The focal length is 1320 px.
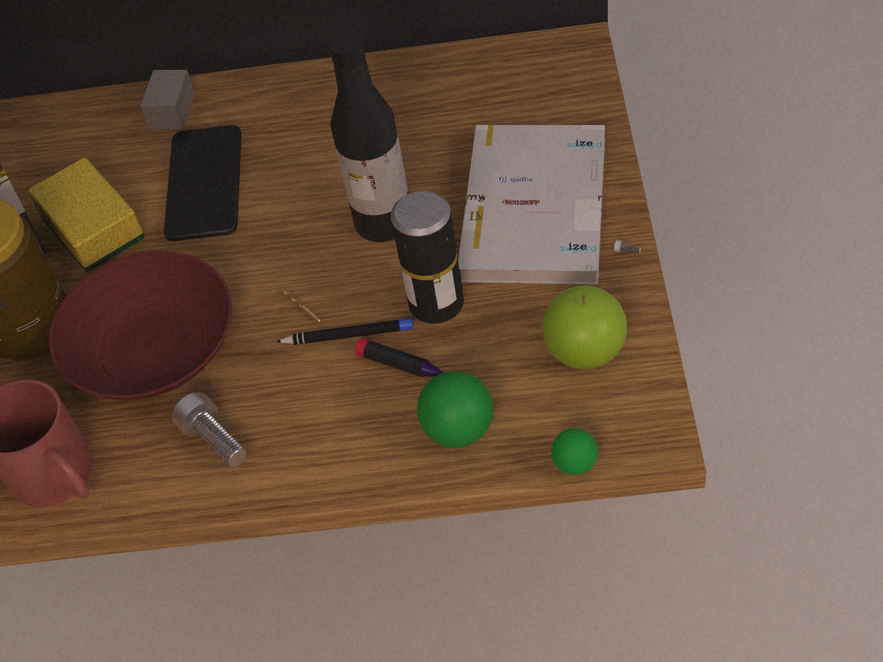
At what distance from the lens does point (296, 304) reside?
1.284m

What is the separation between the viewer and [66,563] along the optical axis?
6.566 ft

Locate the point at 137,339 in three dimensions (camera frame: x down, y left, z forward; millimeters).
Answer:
(8, 293, 1275)

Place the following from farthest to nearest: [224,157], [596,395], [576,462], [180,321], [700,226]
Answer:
1. [700,226]
2. [224,157]
3. [180,321]
4. [596,395]
5. [576,462]

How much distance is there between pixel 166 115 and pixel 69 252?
0.631 feet

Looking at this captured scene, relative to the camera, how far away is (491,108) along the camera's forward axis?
1.423m

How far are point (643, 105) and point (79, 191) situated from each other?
136.6cm

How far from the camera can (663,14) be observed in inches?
102.88

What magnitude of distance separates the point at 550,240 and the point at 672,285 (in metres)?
0.968

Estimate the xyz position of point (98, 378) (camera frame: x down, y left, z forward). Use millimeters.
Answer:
(44, 321, 1240)

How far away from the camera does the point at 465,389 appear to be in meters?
1.124

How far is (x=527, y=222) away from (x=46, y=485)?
51.0 centimetres

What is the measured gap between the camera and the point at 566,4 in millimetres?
1552

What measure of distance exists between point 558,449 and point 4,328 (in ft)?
1.739

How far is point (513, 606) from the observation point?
1881 mm

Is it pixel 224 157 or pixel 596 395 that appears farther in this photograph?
pixel 224 157

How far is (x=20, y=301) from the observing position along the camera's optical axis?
1.216 m

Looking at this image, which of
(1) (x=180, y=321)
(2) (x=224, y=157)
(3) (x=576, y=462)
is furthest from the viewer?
(2) (x=224, y=157)

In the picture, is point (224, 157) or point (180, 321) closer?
point (180, 321)

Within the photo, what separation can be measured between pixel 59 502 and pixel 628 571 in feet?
3.149

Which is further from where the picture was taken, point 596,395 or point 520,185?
point 520,185

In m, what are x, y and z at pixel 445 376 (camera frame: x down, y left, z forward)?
(0.039, -0.003, 1.137)

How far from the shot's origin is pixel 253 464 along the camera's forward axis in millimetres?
1179
